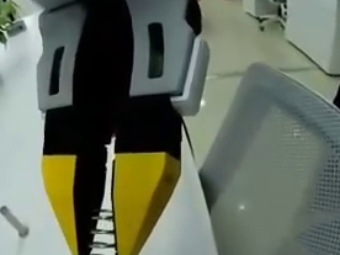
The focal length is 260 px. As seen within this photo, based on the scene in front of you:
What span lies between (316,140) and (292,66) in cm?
229.7

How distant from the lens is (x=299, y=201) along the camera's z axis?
246mm

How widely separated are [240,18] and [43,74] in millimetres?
3672

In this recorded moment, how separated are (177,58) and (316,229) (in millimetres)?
235

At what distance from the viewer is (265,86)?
0.863 ft

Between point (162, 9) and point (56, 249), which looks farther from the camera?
point (56, 249)

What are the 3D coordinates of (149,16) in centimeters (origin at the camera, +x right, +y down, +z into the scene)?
(-0.7, -4.9, 10.7)

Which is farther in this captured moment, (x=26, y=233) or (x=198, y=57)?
(x=26, y=233)

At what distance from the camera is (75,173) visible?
10.1cm

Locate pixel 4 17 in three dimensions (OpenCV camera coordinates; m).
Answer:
(-0.455, -0.345, 0.604)

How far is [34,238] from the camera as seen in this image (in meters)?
0.28

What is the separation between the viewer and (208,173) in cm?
35.0

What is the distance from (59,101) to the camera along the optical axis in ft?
0.37

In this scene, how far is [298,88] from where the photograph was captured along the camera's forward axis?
228 millimetres

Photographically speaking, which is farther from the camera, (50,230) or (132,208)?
(50,230)

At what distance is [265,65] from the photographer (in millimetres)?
258

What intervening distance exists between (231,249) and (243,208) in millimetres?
54

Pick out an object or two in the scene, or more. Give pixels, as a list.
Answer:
- mesh chair (309, 226)
